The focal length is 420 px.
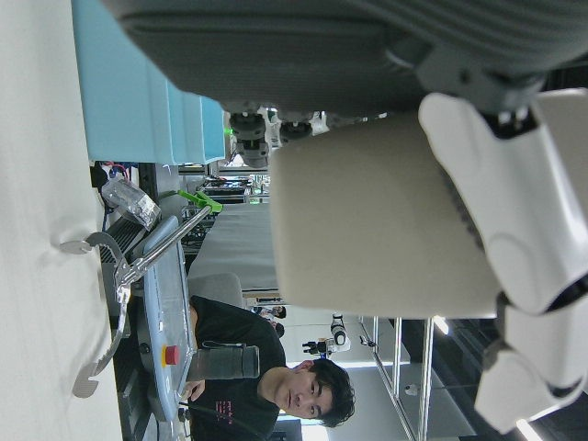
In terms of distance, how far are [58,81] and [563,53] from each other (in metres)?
0.418

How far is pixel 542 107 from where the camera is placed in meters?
0.104

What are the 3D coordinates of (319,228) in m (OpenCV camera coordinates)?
(0.006, 0.003, 0.115)

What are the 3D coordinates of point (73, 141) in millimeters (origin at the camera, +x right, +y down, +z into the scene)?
(-214, -74, 408)

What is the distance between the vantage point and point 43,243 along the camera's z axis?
1.152 ft

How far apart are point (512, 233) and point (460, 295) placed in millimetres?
36

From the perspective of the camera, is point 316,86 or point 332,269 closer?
point 316,86

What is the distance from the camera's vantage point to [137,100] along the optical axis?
433mm

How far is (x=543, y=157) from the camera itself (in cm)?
7.3

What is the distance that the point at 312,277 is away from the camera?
119 millimetres

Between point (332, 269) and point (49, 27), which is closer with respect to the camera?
point (332, 269)

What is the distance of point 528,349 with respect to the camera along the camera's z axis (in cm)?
8.6

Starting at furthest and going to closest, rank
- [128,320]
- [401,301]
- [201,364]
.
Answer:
[201,364] → [128,320] → [401,301]

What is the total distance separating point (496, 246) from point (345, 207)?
4.0 cm

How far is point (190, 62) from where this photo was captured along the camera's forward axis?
83mm

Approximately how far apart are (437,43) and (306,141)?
5.8 cm

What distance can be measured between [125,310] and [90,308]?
0.048 m

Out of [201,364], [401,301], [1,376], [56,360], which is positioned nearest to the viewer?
[401,301]

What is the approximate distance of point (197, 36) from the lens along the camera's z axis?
7.5cm

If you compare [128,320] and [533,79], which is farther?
[128,320]

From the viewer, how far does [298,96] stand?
0.094m

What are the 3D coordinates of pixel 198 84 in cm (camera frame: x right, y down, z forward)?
(-2.0, -2.8, 8.9)
